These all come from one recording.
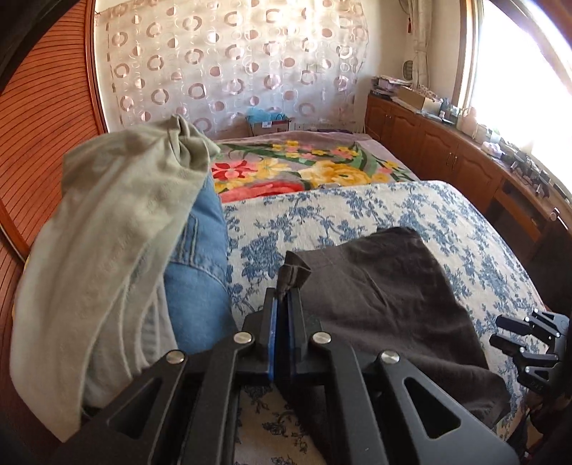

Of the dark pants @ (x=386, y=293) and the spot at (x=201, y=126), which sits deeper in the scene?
The spot at (x=201, y=126) lies farther out.
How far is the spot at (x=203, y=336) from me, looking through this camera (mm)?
Approximately 95 millimeters.
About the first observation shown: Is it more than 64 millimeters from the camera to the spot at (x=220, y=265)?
Yes
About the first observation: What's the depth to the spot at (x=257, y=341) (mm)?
Its depth is about 75 millimeters.
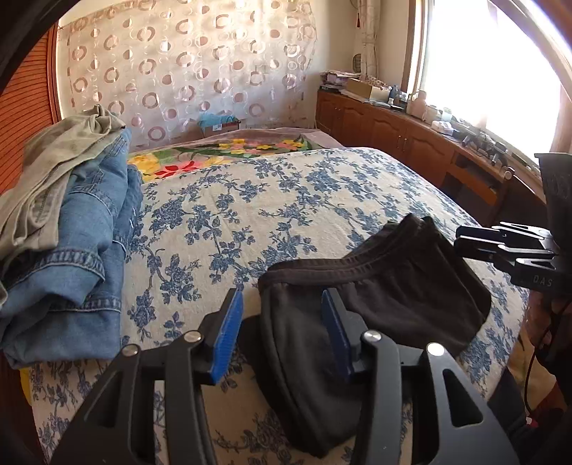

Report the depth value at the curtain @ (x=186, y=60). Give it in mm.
1220 millimeters, roughly.
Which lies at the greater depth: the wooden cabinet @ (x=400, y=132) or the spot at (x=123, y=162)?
the wooden cabinet @ (x=400, y=132)
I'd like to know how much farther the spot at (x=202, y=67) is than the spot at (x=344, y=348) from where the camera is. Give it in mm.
Something like 1259 millimeters.
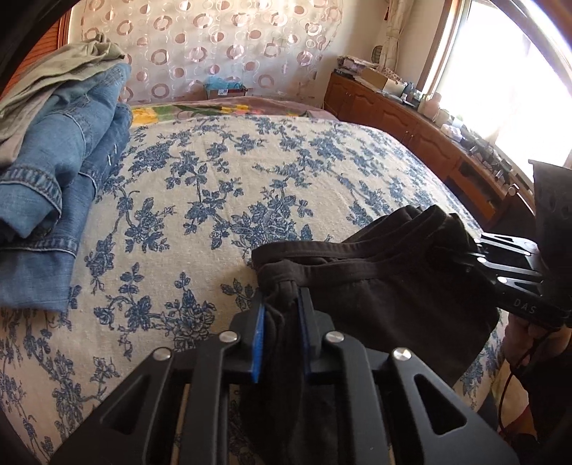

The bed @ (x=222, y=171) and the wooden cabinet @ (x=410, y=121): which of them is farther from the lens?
The wooden cabinet, I'd say.
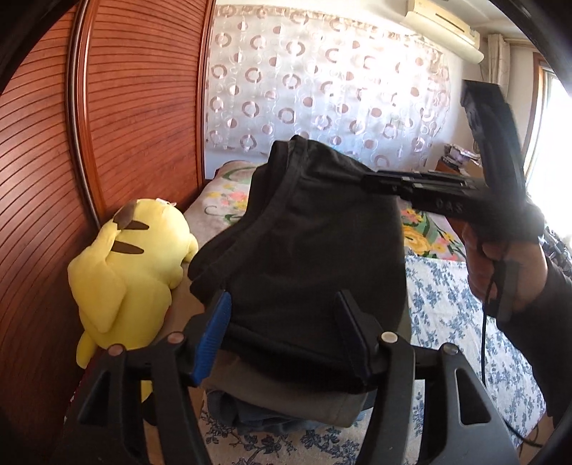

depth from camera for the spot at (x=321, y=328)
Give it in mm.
Roughly 108 millimeters.
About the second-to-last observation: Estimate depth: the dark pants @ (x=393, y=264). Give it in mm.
145 millimeters or so.
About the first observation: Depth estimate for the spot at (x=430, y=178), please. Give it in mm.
Its depth is about 1340 millimeters.
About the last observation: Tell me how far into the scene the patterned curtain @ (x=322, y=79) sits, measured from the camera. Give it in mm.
Somewhere near 1473 millimeters.
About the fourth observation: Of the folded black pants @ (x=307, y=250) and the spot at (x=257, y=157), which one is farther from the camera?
The spot at (x=257, y=157), I'd say.
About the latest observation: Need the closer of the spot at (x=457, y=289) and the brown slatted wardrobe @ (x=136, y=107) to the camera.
Pretty sure it's the spot at (x=457, y=289).
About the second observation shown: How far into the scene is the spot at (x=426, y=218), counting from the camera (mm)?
Somewhere near 192 millimeters.
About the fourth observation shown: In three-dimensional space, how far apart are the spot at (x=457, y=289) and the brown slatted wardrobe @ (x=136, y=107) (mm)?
Around 916 millimeters.
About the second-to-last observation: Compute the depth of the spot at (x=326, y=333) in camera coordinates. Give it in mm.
I'd say 78 millimeters.
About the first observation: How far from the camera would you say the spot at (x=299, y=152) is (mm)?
Approximately 1087 millimeters.
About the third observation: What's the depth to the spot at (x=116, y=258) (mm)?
123 millimeters, roughly.
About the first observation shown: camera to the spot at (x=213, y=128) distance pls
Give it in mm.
I'd say 1679 millimeters.
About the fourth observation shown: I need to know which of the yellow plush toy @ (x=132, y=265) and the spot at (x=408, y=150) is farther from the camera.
Looks like the spot at (x=408, y=150).
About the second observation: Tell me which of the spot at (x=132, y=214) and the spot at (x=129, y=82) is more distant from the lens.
The more distant is the spot at (x=129, y=82).
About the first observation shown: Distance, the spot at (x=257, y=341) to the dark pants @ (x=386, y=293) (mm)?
They're about 163 millimeters apart.
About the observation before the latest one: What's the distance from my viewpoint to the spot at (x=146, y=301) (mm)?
Roughly 113 millimeters from the viewpoint.
